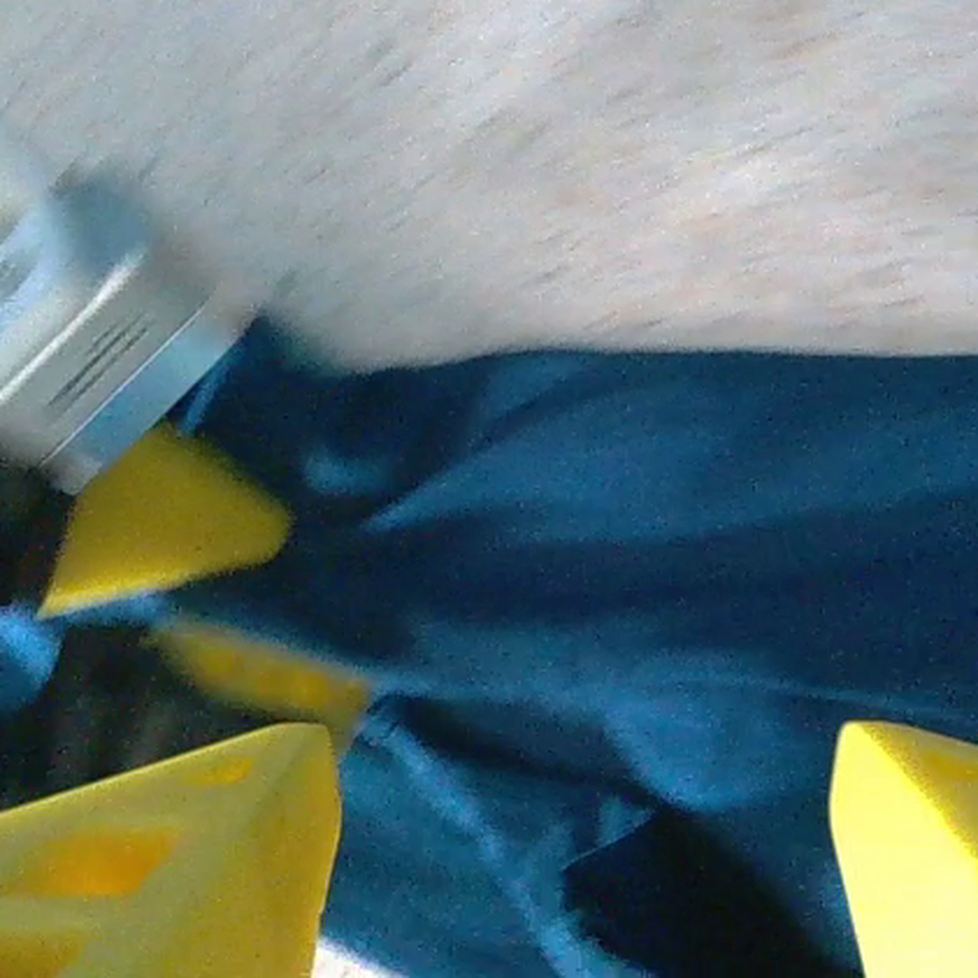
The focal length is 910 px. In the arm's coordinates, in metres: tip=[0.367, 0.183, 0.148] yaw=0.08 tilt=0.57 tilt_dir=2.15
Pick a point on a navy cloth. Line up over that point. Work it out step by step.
Navy cloth: at (621, 581)
Where the gripper would land: (732, 600)
Offset right in the image: about -0.027 m
Offset up in the image: about 0.003 m
Image right, in the arm's axes = (cos(yaw), sin(yaw)) = (cos(0.08), sin(0.08)) = (0.997, 0.080)
Image up, in the arm's axes = (-sin(yaw), cos(yaw)) = (-0.080, 0.997)
Move = offset right * image right + offset up * image up = -0.027 * (0.997, 0.080) + 0.003 * (-0.080, 0.997) = (-0.027, 0.001) m
Target = tip + move = (0.367, 0.183) + (-0.027, 0.001) = (0.340, 0.184) m
Distance to move = sqrt((-0.027)^2 + 0.001^2) = 0.027 m
Already lined up (within 0.02 m)? 0.027 >= 0.02, so no
